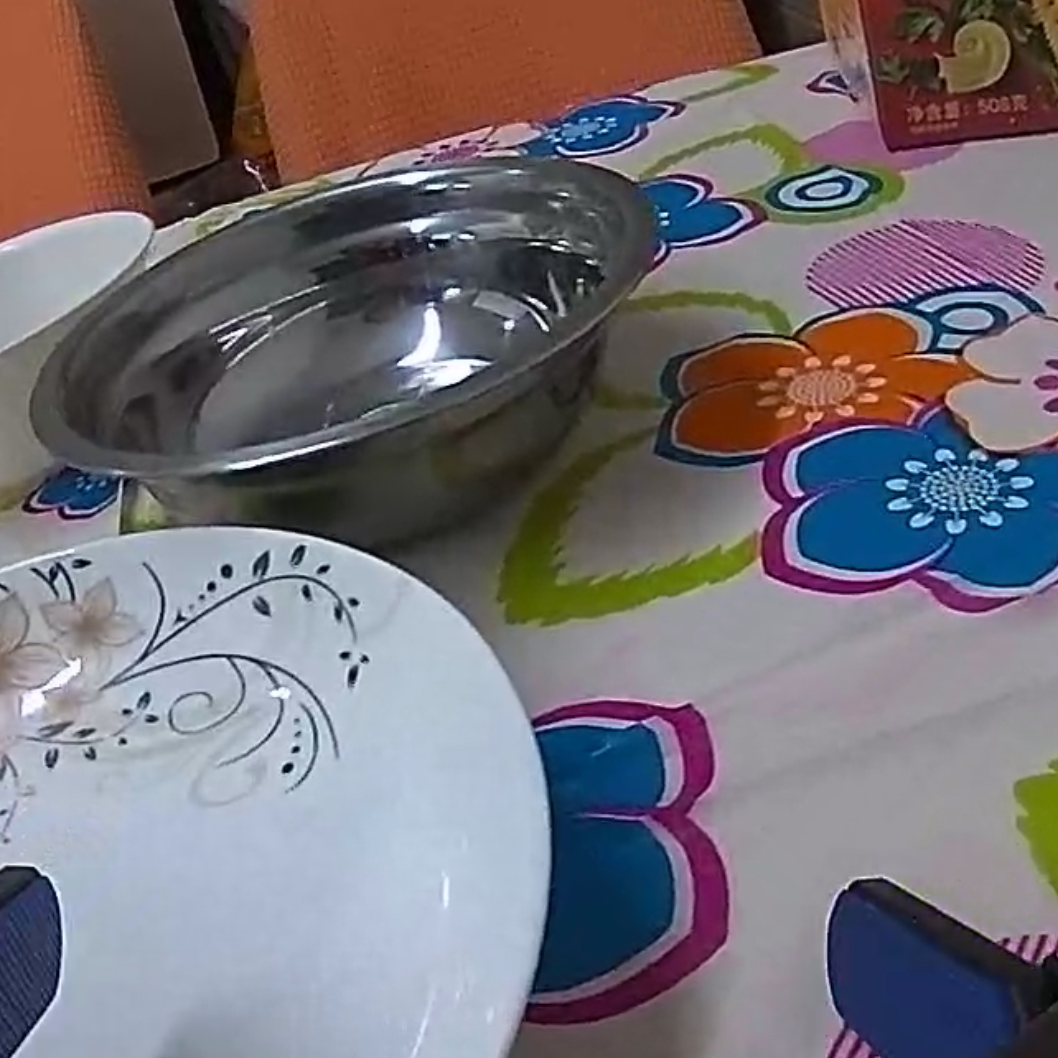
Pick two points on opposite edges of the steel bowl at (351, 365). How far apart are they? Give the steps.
Actual size ≈ 11.9 cm
Edge pixels: (47, 447), (625, 297)
Apparent size = √((625 - 47)² + (447 - 297)²) = 597 px
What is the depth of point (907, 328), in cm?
27.6
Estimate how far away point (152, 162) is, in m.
1.12
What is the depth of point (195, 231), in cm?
49.6
